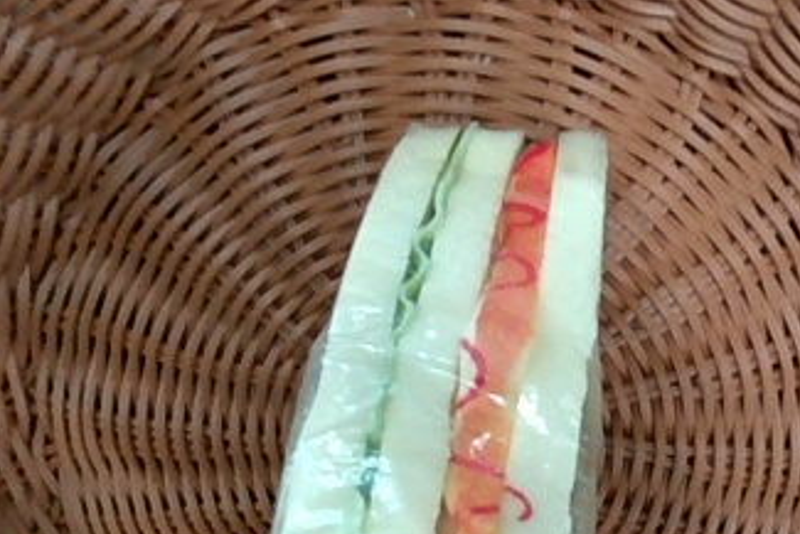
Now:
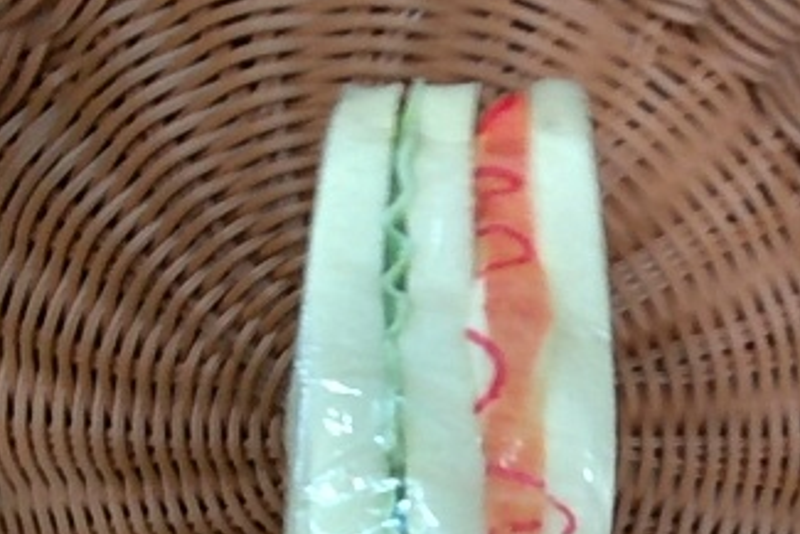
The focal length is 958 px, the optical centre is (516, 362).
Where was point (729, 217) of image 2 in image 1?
[762, 249]
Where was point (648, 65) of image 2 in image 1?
[693, 110]
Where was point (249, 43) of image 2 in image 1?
[334, 79]
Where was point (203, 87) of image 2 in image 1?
[290, 117]
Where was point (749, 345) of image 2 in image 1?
[776, 366]
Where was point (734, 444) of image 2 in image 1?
[759, 454]
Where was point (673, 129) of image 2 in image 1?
[713, 168]
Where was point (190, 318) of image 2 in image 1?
[269, 325]
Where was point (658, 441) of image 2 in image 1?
[690, 450]
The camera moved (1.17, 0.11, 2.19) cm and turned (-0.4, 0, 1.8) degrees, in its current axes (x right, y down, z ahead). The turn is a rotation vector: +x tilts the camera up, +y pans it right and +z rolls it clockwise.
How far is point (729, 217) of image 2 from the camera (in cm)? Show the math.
In image 1: (762, 249)
Lens distortion: small
Without the rotation = (762, 249) rotated by (0.4, 0, -1.8) degrees = (758, 235)
Parallax in x = 758 − 729 = 29 px
Pixels from centre = 758 − 516 = 242 px
Depth = (focal length × move right − pixels from centre × move ahead) / parallax = (958 × 1.17 − 242 × 2.19) / 29 = (1120.86 − 529.98) / 29 = 590.88 / 29 = 20.4 cm
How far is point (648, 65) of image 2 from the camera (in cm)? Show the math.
In image 1: (693, 110)
Lens distortion: small
Without the rotation = (693, 110) rotated by (0.4, 0, -1.8) degrees = (685, 97)
Parallax in x = 685 − 648 = 37 px
Pixels from centre = 685 − 516 = 169 px
Depth = (focal length × move right − pixels from centre × move ahead) / parallax = (958 × 1.17 − 169 × 2.19) / 37 = (1120.86 − 370.11) / 37 = 750.75 / 37 = 20.3 cm
